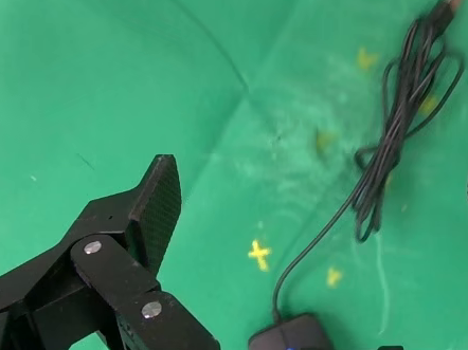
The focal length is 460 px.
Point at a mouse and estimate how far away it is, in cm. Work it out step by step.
Location: (295, 336)
Edge pixels: (248, 346), (324, 330)
Span in pixels = √((324 - 248)² + (346 - 330)²) = 78 px
Actual span ≈ 5.5 cm
Depth = focal length × actual span / span in pixels = 460 × 5.5 / 78 = 32.4 cm
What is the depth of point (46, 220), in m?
0.276
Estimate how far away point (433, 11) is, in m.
0.304
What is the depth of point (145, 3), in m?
0.265
